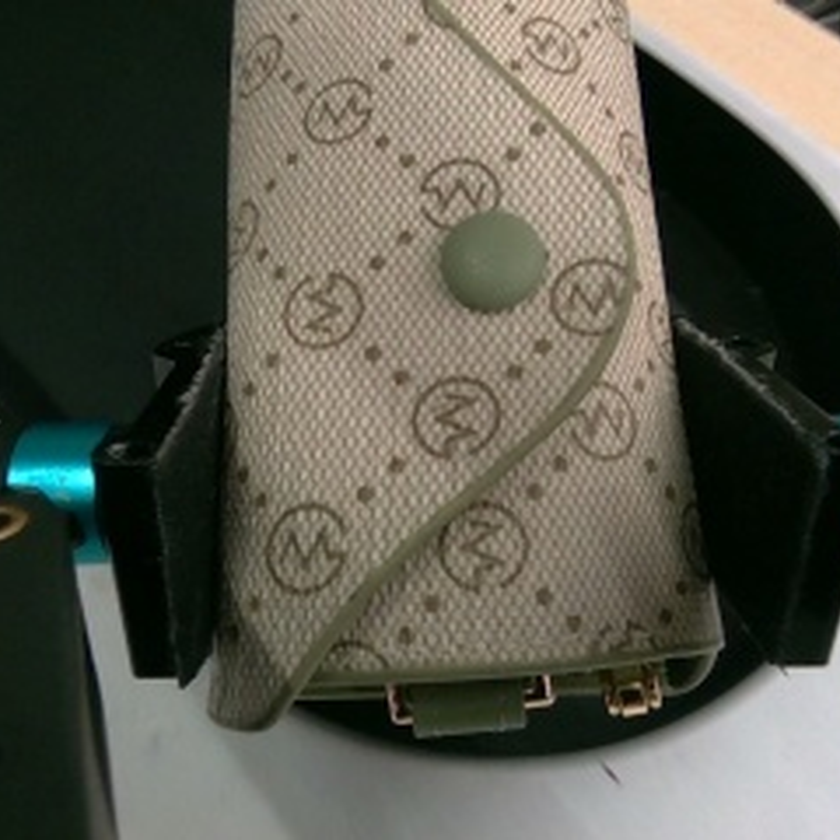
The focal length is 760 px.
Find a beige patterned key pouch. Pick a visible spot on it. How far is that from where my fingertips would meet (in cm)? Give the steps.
Where the fingertips would meet: at (454, 463), depth ≈ 11.2 cm
Beige patterned key pouch: at (463, 519), depth ≈ 8.1 cm
Ahead = object depth - fingertip depth = 8.1 - 11.2 = -3.1 cm
Right of the fingertips ≈ -0.1 cm
Down from the fingertips ≈ 0.4 cm
Straight-line distance = √(ahead² + right² + down²) = √((-3.1)² + (-0.1)² + 0.4²) = 3.1 cm
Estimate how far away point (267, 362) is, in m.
0.087
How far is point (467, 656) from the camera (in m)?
0.079
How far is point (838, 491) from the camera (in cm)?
7.2
